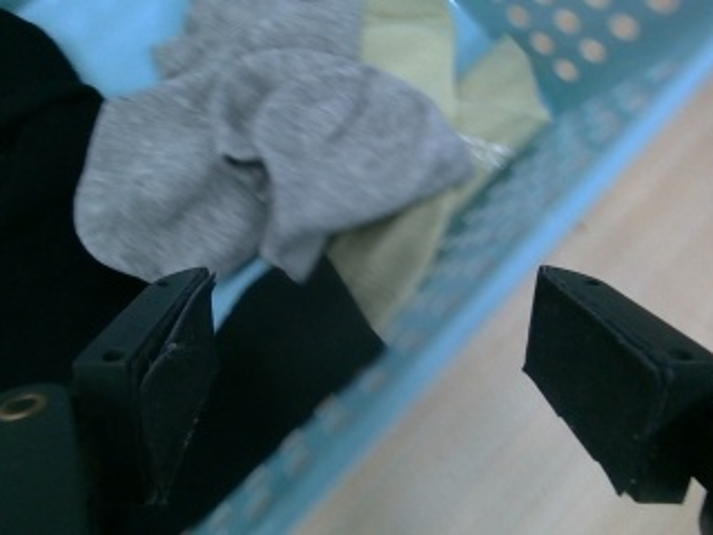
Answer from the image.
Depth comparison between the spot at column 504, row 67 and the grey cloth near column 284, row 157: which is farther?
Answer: the spot at column 504, row 67
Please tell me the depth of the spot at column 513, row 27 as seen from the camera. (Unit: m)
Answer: 0.209 m
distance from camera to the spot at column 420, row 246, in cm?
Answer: 17.7 cm
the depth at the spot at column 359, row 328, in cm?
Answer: 15.8 cm
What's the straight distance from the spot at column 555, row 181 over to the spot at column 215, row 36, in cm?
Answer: 13.5 cm
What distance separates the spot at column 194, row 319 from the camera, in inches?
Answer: 3.4 in
